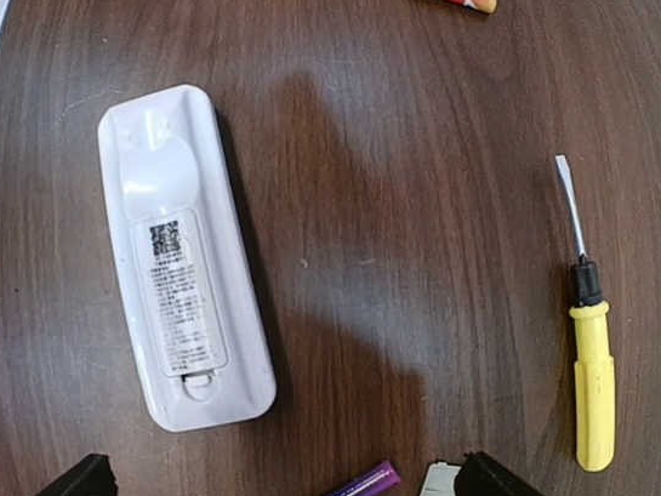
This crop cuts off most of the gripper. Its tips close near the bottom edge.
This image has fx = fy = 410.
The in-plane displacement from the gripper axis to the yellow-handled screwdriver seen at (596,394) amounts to 0.138 m right and 0.021 m down.
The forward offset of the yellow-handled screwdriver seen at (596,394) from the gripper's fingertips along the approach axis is 0.042 m.
